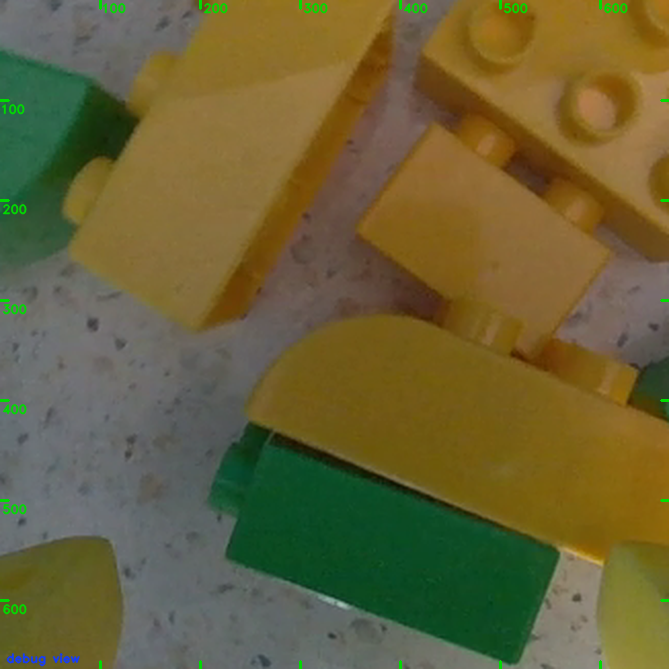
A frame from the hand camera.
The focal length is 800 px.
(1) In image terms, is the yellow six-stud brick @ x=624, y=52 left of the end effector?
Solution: no
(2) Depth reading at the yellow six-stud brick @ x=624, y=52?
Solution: about 10.5 centimetres
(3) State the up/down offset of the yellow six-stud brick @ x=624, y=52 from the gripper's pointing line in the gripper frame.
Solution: up: 5.3 centimetres
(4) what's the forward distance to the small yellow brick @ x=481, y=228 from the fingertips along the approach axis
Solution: about 3.5 centimetres
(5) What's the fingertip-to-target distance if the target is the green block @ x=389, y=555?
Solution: about 0.5 centimetres
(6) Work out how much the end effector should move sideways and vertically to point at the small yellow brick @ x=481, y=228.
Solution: right: 1.7 centimetres and up: 3.0 centimetres
